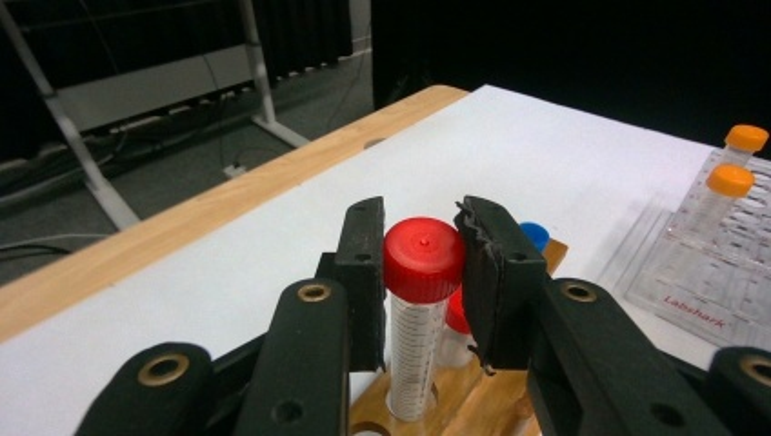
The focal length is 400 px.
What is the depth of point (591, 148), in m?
0.504
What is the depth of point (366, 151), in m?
0.502
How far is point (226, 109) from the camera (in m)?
2.094
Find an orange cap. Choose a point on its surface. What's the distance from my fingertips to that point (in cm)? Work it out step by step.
Where the fingertips would meet: at (419, 244), depth ≈ 11.4 cm
Orange cap: at (731, 178), depth ≈ 23.4 cm
Ahead = object depth − fingertip depth = 23.4 − 11.4 = 12.0 cm
Right of the fingertips ≈ 19.7 cm
Down from the fingertips ≈ -3.1 cm
Distance = √(ahead² + right² + down²) = √(12.0² + 19.7² + (-3.1)²) = 23.3 cm
